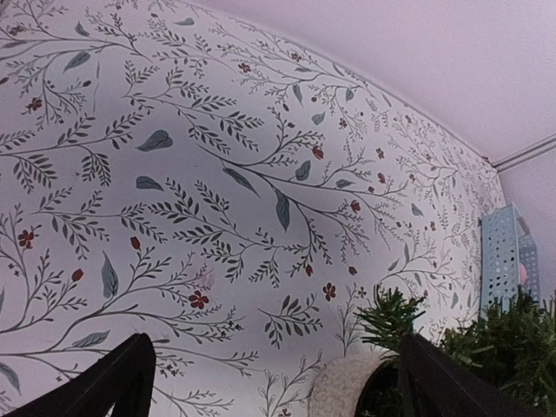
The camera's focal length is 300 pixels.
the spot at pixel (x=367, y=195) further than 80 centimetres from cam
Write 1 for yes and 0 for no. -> 0
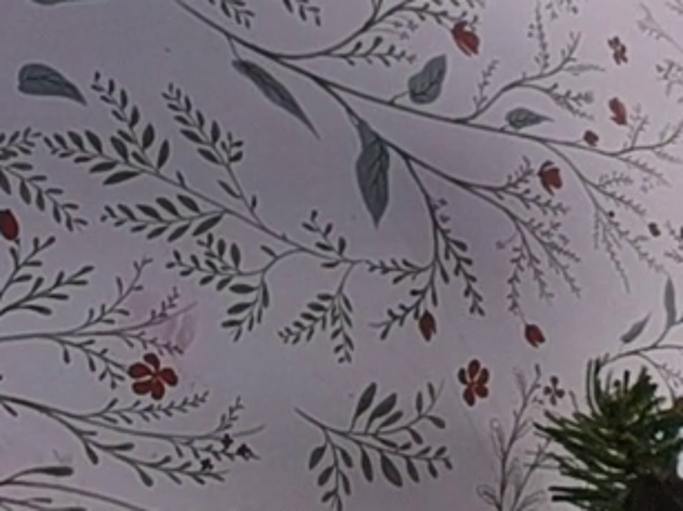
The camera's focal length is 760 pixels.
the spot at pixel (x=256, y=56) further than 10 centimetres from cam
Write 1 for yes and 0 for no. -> 1
